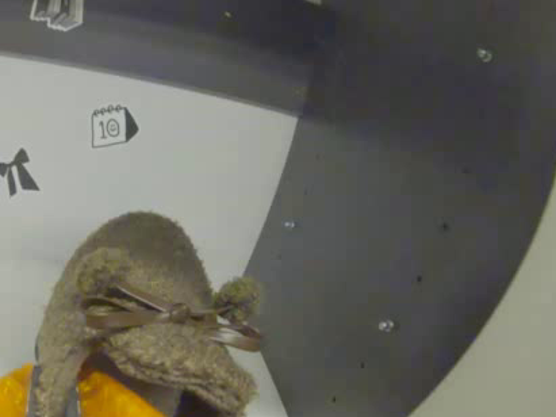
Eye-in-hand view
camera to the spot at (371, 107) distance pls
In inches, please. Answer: roughly 11.3in
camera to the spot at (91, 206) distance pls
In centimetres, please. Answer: roughly 36.1cm
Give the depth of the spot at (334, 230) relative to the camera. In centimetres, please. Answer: roughly 30.7cm
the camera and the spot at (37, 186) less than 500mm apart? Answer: yes
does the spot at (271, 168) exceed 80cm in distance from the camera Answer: no
